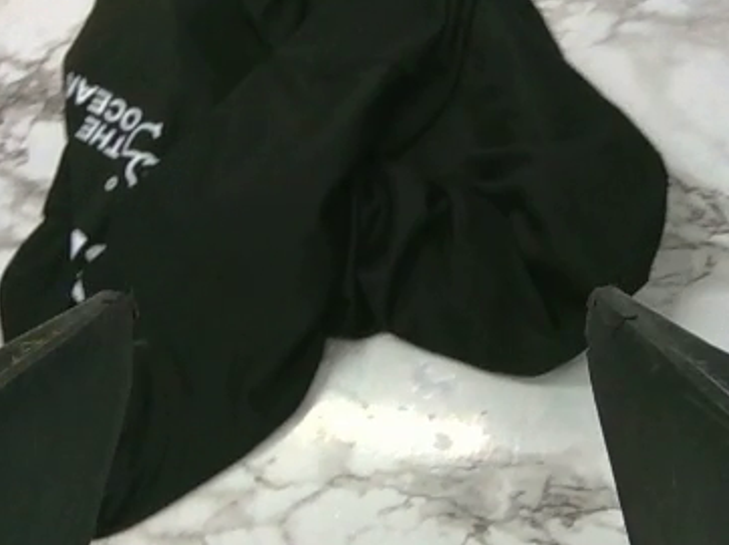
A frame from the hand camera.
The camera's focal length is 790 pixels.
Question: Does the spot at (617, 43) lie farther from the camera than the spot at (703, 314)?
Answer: yes

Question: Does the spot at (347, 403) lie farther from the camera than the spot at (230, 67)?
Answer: no

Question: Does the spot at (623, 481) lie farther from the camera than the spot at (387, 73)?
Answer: no

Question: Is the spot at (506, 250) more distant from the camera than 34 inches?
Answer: no

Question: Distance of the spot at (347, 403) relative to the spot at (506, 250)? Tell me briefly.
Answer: Around 4.2 inches, point to point.

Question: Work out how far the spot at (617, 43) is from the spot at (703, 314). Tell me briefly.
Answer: It's about 5.9 inches.

